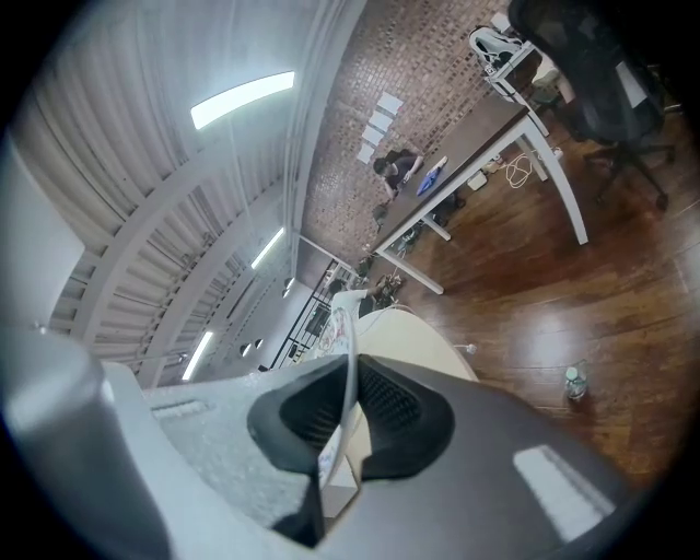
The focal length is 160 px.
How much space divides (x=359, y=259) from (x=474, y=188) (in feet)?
11.64

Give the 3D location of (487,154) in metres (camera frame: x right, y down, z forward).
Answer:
(0.475, -0.430, 0.416)

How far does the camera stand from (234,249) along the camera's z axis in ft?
8.32

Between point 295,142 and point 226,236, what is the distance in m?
1.96

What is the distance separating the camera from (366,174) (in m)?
2.58

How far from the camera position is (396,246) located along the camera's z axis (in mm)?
3136

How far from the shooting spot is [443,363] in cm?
20.7

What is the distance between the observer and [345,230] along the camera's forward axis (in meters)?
4.01

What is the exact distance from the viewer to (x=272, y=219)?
3.92 meters

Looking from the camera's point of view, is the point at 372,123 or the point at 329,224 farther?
the point at 329,224

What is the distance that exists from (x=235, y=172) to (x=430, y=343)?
9.788 ft

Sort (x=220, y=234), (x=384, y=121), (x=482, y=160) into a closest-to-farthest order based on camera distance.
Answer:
1. (x=482, y=160)
2. (x=384, y=121)
3. (x=220, y=234)

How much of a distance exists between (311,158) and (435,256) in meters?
2.76

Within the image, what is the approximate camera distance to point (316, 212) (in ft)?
12.84

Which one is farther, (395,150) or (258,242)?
(258,242)

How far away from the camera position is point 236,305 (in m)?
3.87

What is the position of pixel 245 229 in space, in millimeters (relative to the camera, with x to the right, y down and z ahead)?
(-1923, -823, 2593)

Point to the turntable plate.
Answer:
(352,351)
